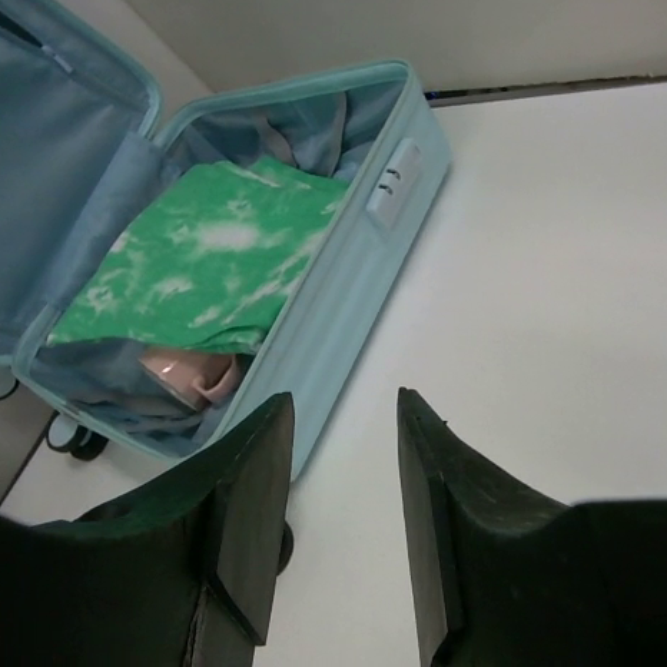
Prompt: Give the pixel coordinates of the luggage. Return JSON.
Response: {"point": [362, 266]}

